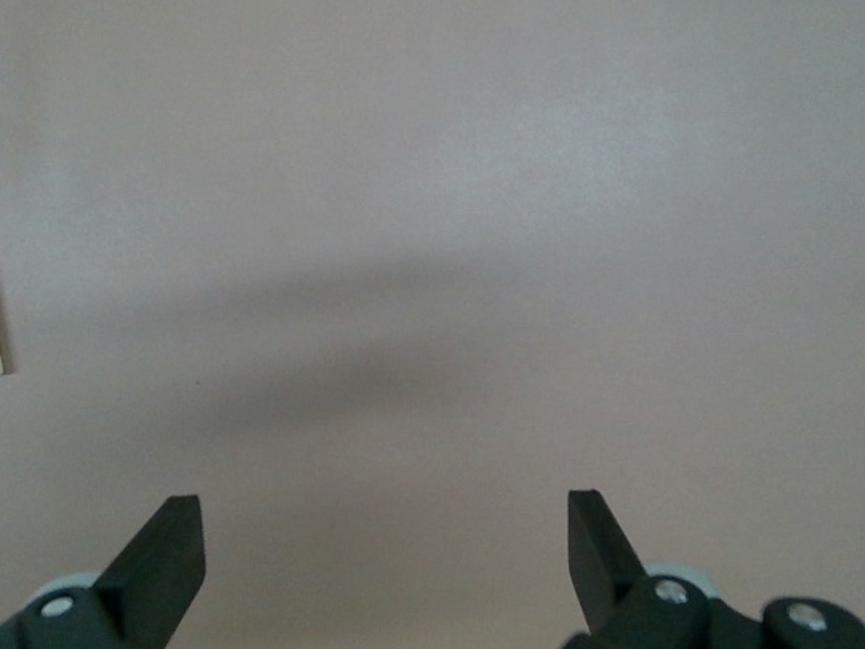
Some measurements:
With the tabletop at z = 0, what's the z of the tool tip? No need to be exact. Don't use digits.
Three hundred ninety-two millimetres.
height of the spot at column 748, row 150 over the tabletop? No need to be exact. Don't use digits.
Zero millimetres.
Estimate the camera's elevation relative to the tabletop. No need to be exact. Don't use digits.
Five hundred forty-seven millimetres.
